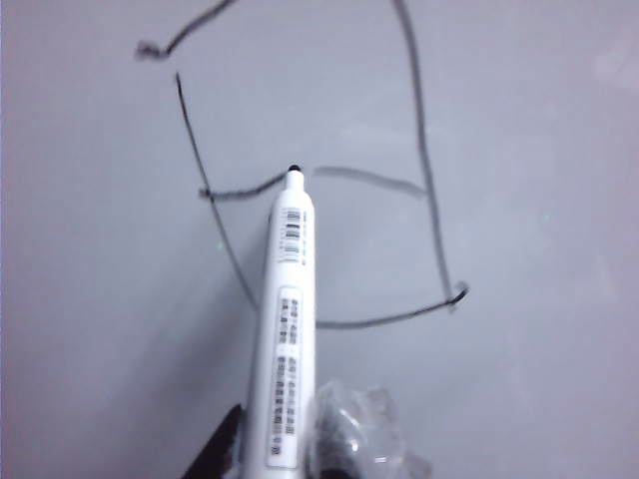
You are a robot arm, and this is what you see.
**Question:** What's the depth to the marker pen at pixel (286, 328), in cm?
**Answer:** 10.7 cm

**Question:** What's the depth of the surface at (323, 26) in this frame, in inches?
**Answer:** 6.4 in

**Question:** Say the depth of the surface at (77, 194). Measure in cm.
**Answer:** 20.8 cm

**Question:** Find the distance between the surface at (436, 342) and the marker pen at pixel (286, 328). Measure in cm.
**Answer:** 12.5 cm

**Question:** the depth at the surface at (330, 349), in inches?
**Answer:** 8.8 in

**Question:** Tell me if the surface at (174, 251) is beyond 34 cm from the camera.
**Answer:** No

